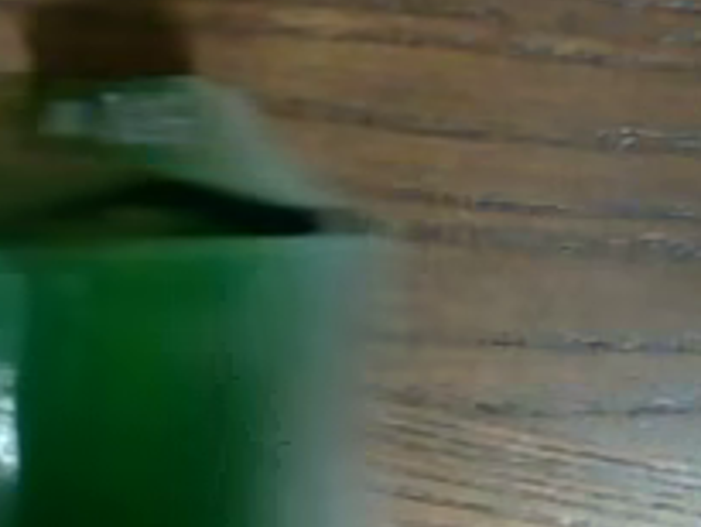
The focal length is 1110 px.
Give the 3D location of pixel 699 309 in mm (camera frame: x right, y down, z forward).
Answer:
(32, 5, 111)

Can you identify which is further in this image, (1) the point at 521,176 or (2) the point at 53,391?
(1) the point at 521,176

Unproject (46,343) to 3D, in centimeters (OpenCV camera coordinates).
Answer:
(-1.8, 0.5, 6.2)

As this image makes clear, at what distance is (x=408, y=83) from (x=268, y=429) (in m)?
0.046

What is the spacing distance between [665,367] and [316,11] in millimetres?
47

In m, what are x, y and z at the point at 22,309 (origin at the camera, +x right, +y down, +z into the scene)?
(-0.019, 0.003, 0.062)

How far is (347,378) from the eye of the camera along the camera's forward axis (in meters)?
0.112

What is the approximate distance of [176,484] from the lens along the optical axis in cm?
6.6

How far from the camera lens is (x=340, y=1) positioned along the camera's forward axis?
0.103 meters

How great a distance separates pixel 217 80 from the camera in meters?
0.104

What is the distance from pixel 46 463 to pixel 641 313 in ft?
0.216

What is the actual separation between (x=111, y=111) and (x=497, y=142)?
0.035 meters

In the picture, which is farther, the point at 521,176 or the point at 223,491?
the point at 521,176

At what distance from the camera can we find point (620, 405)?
0.373 feet

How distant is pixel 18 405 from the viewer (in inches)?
2.47

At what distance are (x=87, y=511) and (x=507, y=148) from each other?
58mm

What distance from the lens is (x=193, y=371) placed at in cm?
6.5

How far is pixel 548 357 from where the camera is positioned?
0.368 feet

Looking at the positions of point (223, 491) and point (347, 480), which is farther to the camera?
point (347, 480)

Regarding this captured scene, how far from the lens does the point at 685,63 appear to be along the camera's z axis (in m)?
0.106
